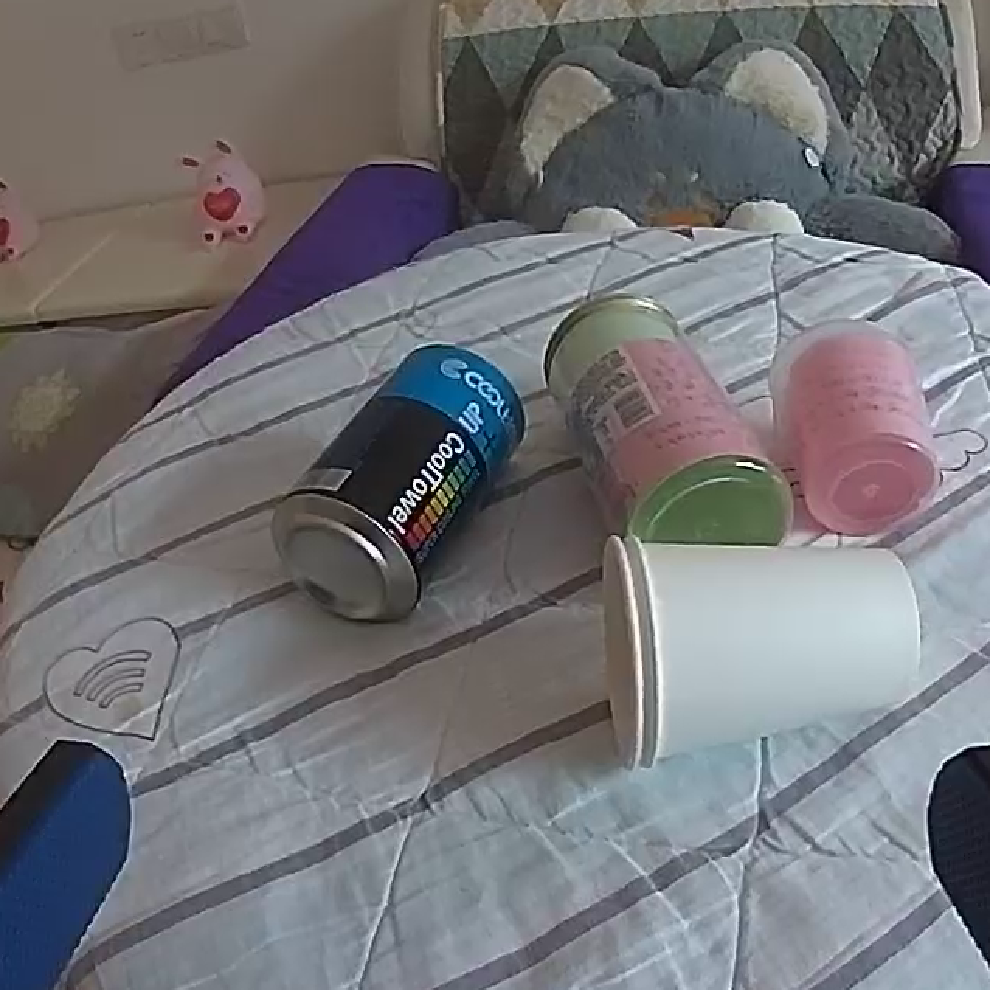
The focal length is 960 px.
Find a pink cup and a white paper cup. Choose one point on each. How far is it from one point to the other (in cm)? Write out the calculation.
Pink cup: at (848, 382), depth ≈ 36.4 cm
White paper cup: at (717, 641), depth ≈ 26.8 cm
Difference in the image plane ≈ 11.2 cm
Depth difference = 36.4 − 26.8 = 9.6 cm
Distance = √(difference in the image plane² + depth difference²) = √(11.2² + 9.6²) = 14.8 cm
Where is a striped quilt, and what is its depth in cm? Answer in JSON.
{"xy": [443, 984], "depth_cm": 24.9}
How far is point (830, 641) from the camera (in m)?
0.274
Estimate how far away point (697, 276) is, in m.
0.561
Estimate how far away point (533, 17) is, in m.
1.147
